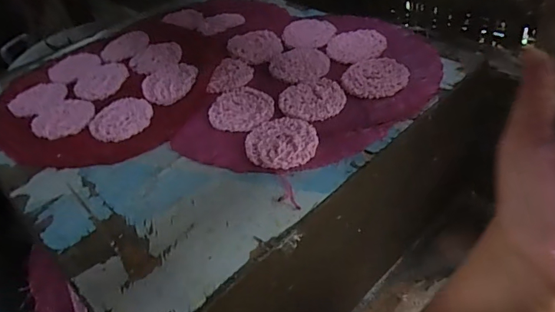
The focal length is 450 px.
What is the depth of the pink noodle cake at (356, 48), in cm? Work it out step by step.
Edges: (326, 52), (386, 40)
Actual span ~ 8.6 cm
Apparent span = sqrt((386 - 326)**2 + (52 - 40)**2) = 61 px
Depth = focal length * actual span / apparent span = 450 * 8.6 / 61 = 63.4 cm
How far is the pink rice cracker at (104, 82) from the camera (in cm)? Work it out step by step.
Edges: (76, 95), (127, 68)
Actual span ~ 8.4 cm
Apparent span = sqrt((127 - 76)**2 + (95 - 68)**2) = 58 px
Depth = focal length * actual span / apparent span = 450 * 8.4 / 58 = 65.2 cm
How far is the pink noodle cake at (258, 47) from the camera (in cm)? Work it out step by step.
Edges: (230, 53), (281, 40)
Actual span ~ 7.6 cm
Apparent span = sqrt((281 - 230)**2 + (53 - 40)**2) = 53 px
Depth = focal length * actual span / apparent span = 450 * 7.6 / 53 = 64.5 cm
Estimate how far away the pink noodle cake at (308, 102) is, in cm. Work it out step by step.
Edges: (279, 108), (345, 94)
Actual span ~ 8.2 cm
Apparent span = sqrt((345 - 279)**2 + (108 - 94)**2) = 67 px
Depth = focal length * actual span / apparent span = 450 * 8.2 / 67 = 55.1 cm
